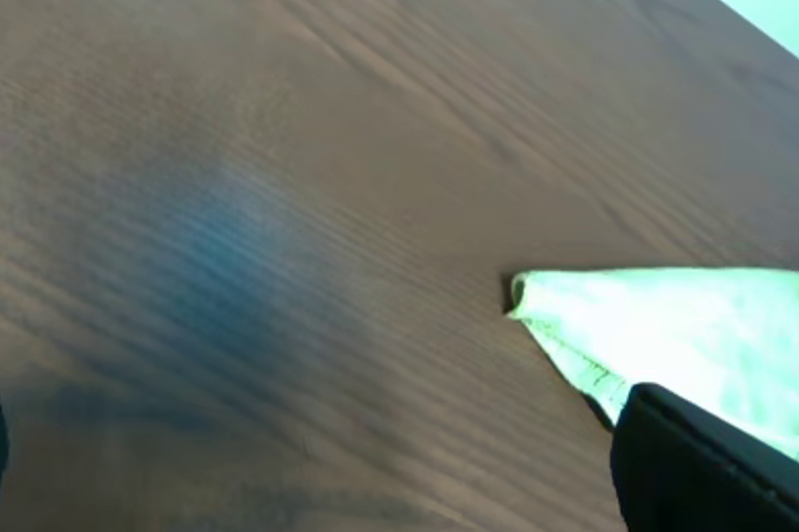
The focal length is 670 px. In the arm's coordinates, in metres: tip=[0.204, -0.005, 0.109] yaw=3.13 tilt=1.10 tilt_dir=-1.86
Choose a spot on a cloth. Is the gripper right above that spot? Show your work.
Cloth: at (771, 344)
Going straight down, the gripper lands at: (95, 509)
Offset right in the image ≈ 0.346 m
Offset up in the image ≈ 0.100 m
Image right, in the arm's axes = (cos(yaw), sin(yaw)) = (cos(3.13), sin(3.13)) = (-1.000, 0.012)
Image up, in the arm's axes = (-sin(yaw), cos(yaw)) = (-0.012, -1.000)
Move = offset right · image right + offset up · image up = 0.346 · (-1.000, 0.012) + 0.100 · (-0.012, -1.000) = (-0.347, -0.096) m
Goal = tip + move = (0.204, -0.005) + (-0.347, -0.096) = (-0.143, -0.101) m
Distance to move = √((-0.347)² + (-0.096)²) = 0.360 m
Lined up (within 0.02 m)? 0.360 ≥ 0.02, so no
